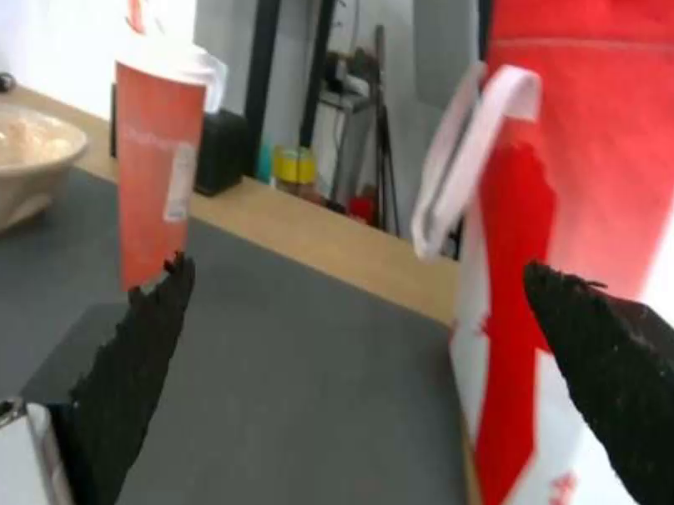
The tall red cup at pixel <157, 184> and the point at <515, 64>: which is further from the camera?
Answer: Looks like the tall red cup at pixel <157, 184>.
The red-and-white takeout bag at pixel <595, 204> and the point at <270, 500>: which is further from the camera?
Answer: Looks like the point at <270, 500>.
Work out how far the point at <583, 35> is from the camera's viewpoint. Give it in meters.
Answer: Its depth is about 0.215 m.
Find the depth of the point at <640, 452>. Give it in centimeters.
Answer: It's roughly 8.4 cm from the lens.
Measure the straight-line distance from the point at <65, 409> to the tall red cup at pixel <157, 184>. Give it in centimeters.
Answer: approx 33.0 cm
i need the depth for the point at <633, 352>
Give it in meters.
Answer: Approximately 0.086 m.
